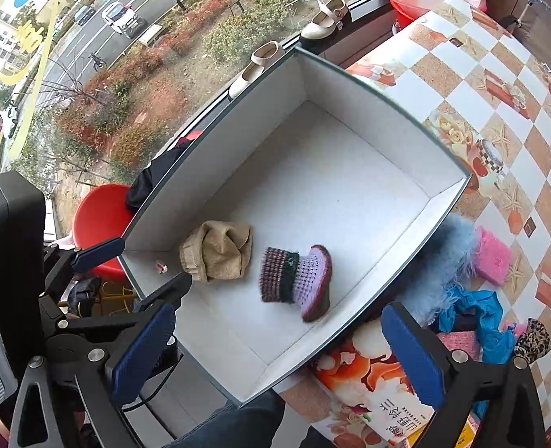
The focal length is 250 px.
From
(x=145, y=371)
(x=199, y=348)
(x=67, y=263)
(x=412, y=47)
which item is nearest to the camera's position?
(x=145, y=371)

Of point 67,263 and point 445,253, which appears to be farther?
point 445,253

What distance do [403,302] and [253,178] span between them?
219 mm

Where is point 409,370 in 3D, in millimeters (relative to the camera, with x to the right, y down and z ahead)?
(51, 56, 73)

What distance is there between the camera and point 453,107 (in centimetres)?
24.6

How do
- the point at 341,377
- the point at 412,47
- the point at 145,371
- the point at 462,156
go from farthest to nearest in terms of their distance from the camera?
the point at 412,47 > the point at 462,156 > the point at 341,377 > the point at 145,371

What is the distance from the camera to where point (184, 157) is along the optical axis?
0.216 metres

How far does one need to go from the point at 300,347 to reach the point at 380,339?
7.8 centimetres

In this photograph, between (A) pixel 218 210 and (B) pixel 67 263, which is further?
(A) pixel 218 210

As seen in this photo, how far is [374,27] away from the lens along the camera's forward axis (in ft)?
2.441

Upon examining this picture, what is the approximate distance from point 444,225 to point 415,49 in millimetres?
272

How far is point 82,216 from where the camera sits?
1.475ft

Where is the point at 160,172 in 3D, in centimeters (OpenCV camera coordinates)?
(-26.9, -12.1, 52.8)

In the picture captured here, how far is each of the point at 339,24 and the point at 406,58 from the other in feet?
1.927

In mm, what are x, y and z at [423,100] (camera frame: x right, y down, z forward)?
(195, -165, 258)

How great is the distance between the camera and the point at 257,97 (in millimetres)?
225

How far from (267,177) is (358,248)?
0.134 meters

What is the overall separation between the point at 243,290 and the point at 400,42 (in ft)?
1.401

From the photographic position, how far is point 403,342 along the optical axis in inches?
3.22

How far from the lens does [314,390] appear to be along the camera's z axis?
0.827 feet

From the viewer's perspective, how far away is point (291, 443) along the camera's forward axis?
0.771 m

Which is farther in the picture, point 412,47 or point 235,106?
point 412,47

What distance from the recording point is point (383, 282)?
17.4cm
